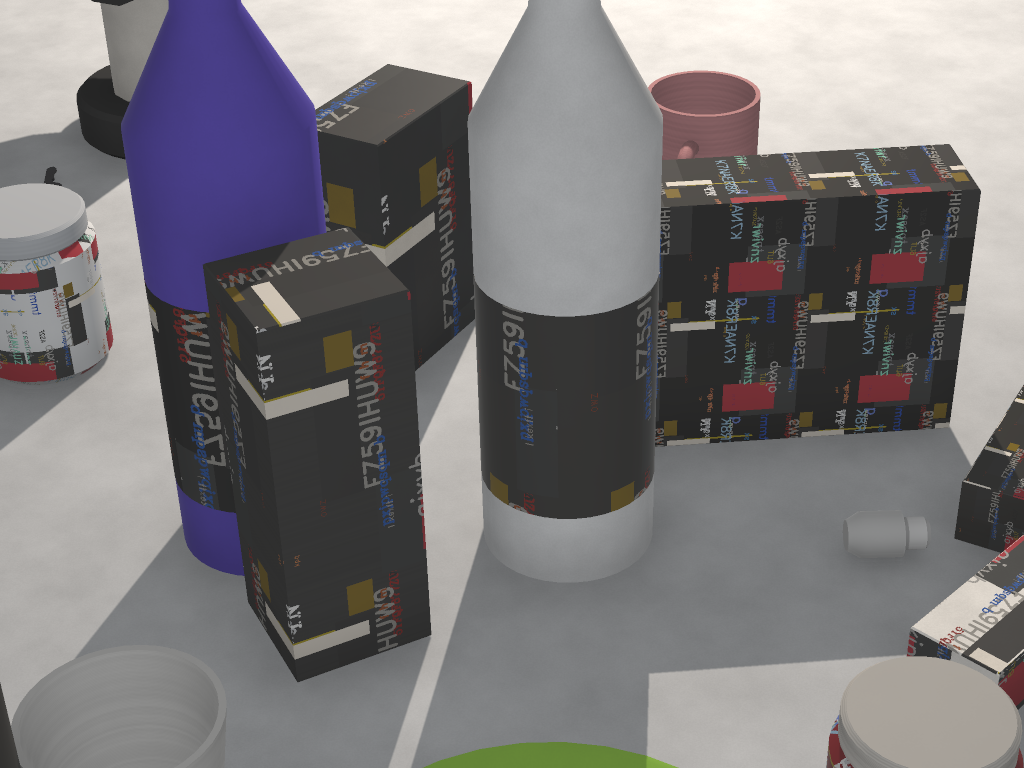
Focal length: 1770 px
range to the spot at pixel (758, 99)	1.10 metres
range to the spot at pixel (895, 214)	0.92 metres
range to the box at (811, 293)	0.94 metres
